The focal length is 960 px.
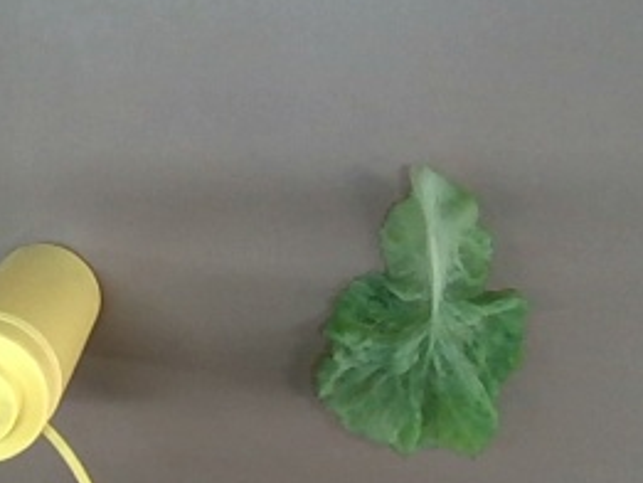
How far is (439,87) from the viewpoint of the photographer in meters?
0.536

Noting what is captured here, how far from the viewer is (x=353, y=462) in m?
0.583

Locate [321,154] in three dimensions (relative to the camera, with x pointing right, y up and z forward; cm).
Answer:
(-0.1, 4.9, 54.0)

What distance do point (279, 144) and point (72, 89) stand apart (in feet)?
0.389

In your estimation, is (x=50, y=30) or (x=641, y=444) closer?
(x=50, y=30)

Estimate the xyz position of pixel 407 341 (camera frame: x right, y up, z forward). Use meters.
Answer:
(0.048, -0.057, 0.548)

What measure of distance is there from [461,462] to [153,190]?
24.9 centimetres

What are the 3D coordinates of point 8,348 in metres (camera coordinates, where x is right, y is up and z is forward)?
(-0.130, -0.044, 0.386)

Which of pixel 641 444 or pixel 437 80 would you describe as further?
pixel 641 444

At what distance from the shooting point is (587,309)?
0.570m

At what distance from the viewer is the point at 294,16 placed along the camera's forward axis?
0.522 metres

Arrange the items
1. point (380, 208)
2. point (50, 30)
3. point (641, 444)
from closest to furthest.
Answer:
1. point (50, 30)
2. point (380, 208)
3. point (641, 444)

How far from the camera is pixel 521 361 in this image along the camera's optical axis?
0.574 meters

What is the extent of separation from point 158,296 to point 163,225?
43 millimetres

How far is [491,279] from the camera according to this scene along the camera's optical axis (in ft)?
1.844

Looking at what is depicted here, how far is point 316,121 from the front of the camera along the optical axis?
1.758ft

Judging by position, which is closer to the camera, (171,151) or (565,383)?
(171,151)

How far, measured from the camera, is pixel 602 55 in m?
0.537

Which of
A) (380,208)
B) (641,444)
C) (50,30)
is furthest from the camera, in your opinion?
(641,444)

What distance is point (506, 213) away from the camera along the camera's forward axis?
21.81 inches

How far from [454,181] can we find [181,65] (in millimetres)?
166

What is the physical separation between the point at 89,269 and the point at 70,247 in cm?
1.7

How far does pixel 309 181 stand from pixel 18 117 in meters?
0.167
